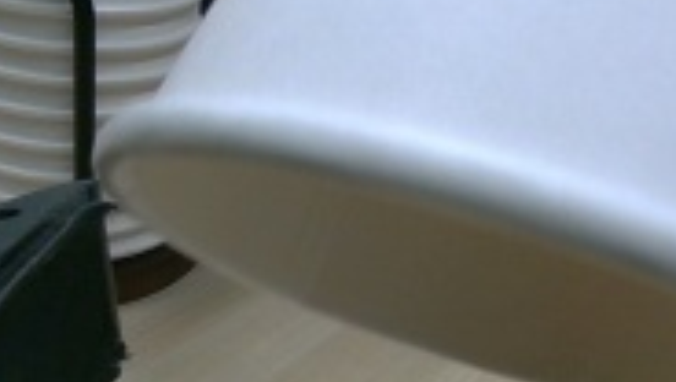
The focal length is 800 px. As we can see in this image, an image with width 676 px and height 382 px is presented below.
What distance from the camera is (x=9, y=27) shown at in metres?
0.26

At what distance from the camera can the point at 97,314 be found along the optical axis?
93mm

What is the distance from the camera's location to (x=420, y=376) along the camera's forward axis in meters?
0.29

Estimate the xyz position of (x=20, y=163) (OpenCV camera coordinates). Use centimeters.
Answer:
(-10.6, -1.0, 28.5)

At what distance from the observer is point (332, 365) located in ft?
0.95

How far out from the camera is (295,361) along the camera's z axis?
29.1 centimetres

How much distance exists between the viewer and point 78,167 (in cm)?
28.0

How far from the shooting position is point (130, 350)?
28.7 cm

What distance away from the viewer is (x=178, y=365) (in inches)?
11.16

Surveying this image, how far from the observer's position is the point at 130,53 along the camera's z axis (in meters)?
0.27
